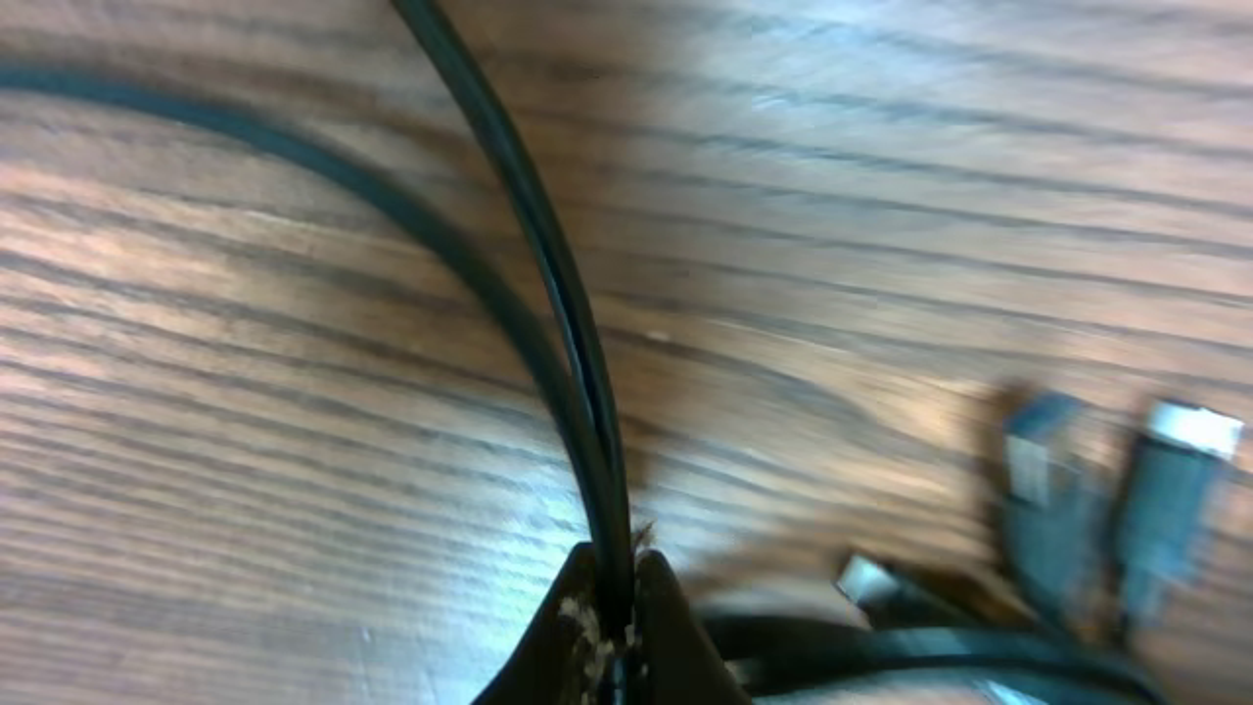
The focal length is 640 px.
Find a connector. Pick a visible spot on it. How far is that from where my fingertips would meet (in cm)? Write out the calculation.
Where the fingertips would meet: pixel (622, 579), depth ≈ 9.5 cm
Connector: pixel (1189, 439), depth ≈ 10.6 cm
Ahead = object depth − fingertip depth = 10.6 − 9.5 = 1.1 cm
Right of the fingertips ≈ 9.6 cm
Down from the fingertips ≈ -1.9 cm
Straight-line distance = √(ahead² + right² + down²) = √(1.1² + 9.6² + (-1.9)²) = 9.8 cm
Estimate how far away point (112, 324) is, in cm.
9.5
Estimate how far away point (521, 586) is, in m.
0.114
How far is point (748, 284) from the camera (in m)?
0.095
